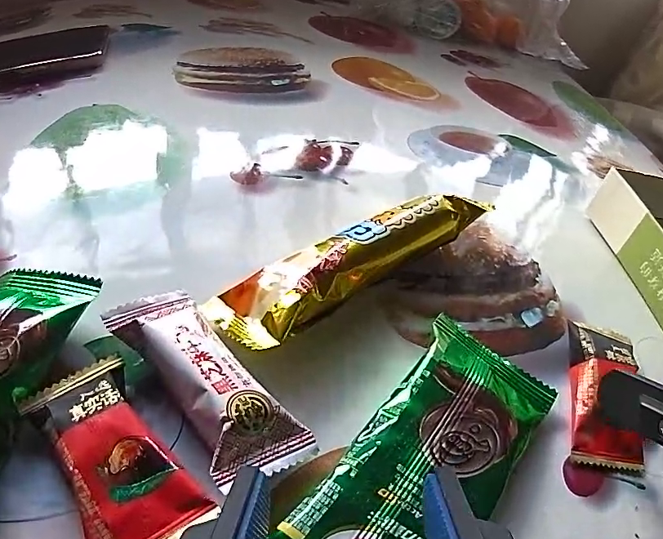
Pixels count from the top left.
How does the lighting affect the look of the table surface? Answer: Bright light reflects off the glossy surface, leaving washed-out white patches of glare.
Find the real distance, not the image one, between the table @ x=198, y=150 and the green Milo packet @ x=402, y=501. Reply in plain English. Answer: Straight-line distance, the table @ x=198, y=150 to the green Milo packet @ x=402, y=501: 19.5 centimeters.
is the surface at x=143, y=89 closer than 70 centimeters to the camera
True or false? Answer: true
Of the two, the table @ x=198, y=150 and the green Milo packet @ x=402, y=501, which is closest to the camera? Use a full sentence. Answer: Of the table @ x=198, y=150 and the green Milo packet @ x=402, y=501, the one in front from the camera's view is the green Milo packet.
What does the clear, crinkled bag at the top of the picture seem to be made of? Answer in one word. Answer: Plastic
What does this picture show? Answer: Several shiny wrapped snacks lie on a table covered with a food-print pattern, with the tips of a gripper at the bottom edge.
